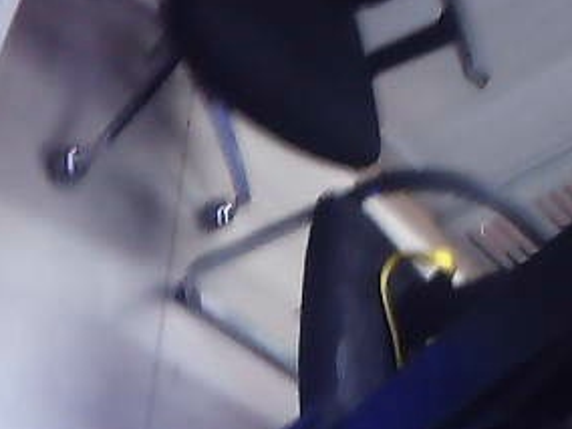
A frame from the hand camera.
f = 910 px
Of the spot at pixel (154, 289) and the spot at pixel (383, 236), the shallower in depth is the spot at pixel (383, 236).
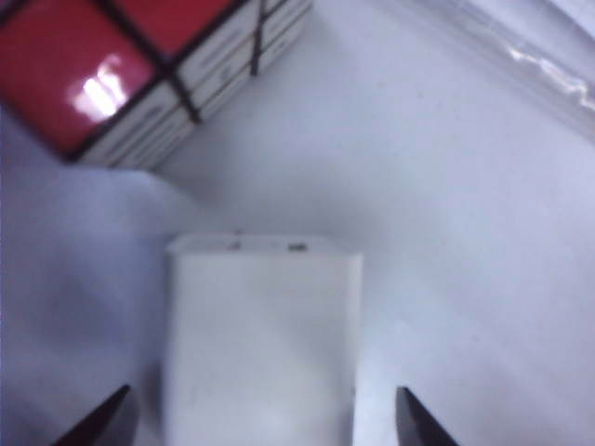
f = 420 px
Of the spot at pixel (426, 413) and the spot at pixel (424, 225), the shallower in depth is the spot at pixel (426, 413).
